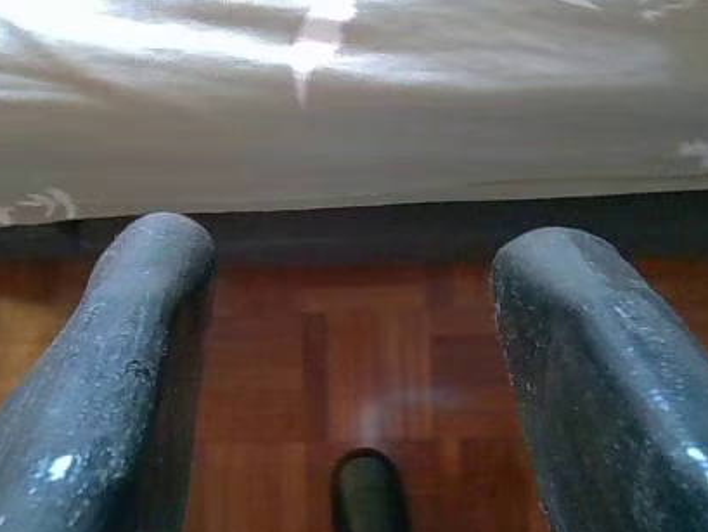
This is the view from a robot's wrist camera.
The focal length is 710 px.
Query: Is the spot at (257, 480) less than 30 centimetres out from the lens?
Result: Nope
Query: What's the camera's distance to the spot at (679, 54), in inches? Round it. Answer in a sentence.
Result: Along the camera's viewing axis, the spot at (679, 54) is 13 inches out.
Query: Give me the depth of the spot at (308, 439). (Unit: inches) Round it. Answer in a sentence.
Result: From the viewpoint of this photo, the spot at (308, 439) is 28 inches away.
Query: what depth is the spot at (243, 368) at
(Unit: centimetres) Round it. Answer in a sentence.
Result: In camera coordinates, the spot at (243, 368) has a depth of 72 centimetres.
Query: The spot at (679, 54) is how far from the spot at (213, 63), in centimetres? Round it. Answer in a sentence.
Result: The segment joining the spot at (213, 63) and the spot at (679, 54) has a length of 21 centimetres.
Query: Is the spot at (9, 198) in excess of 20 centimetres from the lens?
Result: Yep
